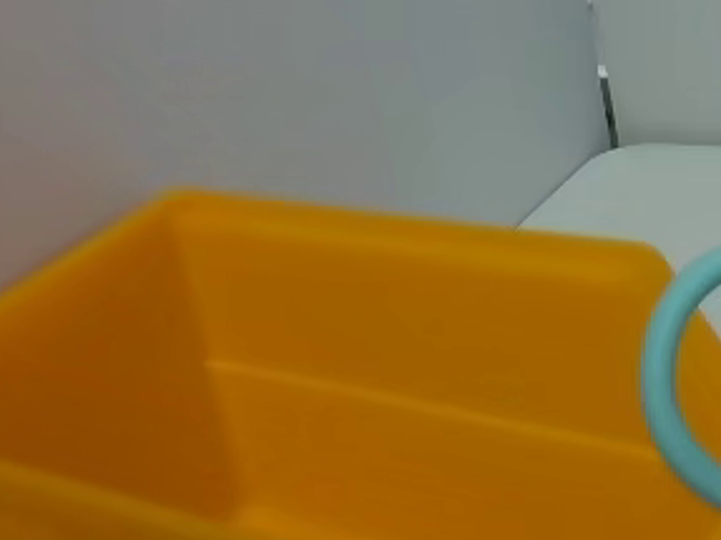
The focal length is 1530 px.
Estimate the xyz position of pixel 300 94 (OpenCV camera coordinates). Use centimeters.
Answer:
(-2.3, -6.6, 57.9)

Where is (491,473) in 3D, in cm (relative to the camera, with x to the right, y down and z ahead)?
(3.9, 6.1, 46.4)

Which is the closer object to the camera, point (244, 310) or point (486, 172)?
point (244, 310)

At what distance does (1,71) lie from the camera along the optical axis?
0.467m

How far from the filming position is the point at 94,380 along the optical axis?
0.486 metres

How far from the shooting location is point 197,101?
0.534 meters

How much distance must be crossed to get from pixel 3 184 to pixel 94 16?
6.3 cm

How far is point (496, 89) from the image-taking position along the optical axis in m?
0.689

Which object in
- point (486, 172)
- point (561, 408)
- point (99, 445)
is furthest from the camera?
point (486, 172)

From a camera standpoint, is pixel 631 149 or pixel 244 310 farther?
pixel 631 149

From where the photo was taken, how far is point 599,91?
770 mm

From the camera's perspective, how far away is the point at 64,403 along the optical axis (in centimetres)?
47.8

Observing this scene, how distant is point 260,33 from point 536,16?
19.8cm

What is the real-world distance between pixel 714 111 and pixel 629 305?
0.369 meters

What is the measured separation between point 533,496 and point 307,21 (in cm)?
21.4

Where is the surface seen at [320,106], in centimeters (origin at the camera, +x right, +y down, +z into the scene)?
(-1.6, -6.3, 58.9)

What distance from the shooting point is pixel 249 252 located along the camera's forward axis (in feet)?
1.608

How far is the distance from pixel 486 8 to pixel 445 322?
26.5 cm

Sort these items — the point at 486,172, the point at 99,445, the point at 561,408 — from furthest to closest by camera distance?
the point at 486,172
the point at 99,445
the point at 561,408

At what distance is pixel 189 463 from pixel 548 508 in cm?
13.0

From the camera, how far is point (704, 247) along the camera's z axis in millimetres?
657

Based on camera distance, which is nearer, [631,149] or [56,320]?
[56,320]

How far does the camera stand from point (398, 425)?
1.579 ft
